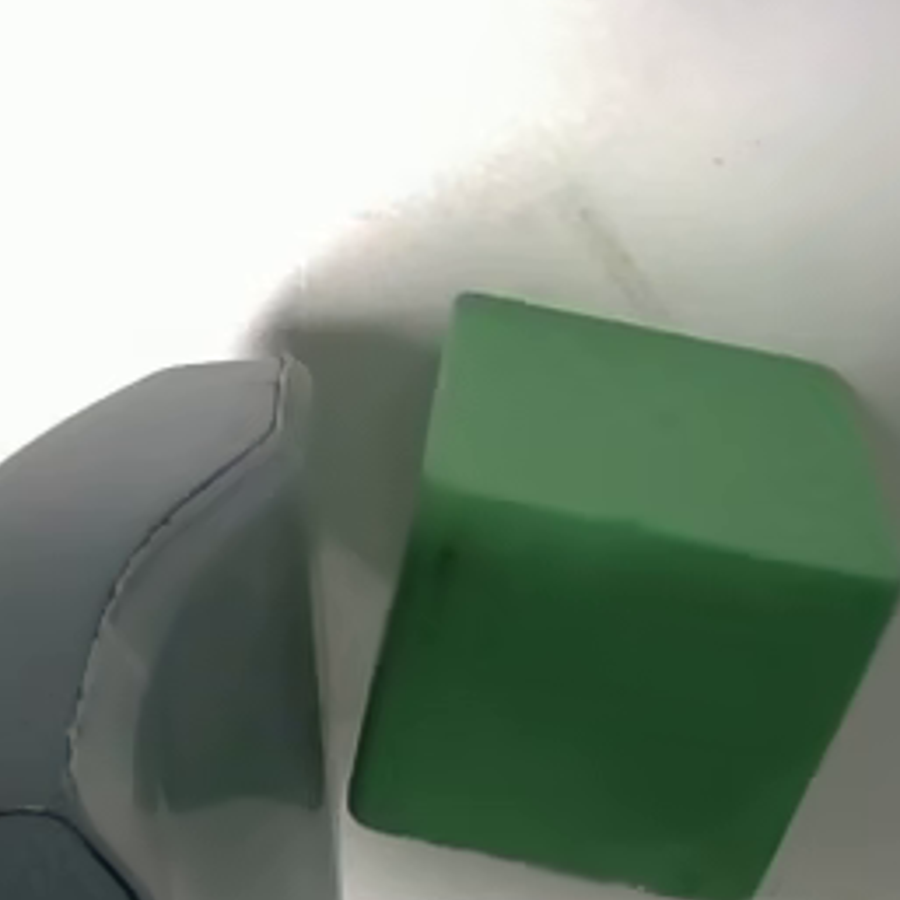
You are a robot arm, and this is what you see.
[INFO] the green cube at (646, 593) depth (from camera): 11.2 centimetres
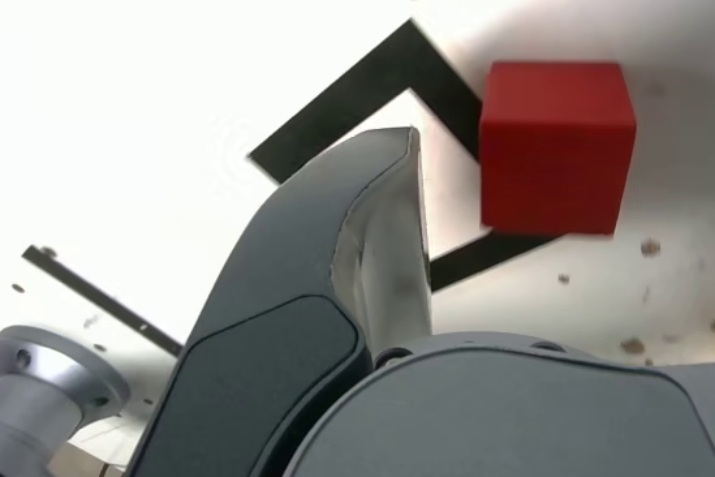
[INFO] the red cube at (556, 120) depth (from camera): 13.4 centimetres
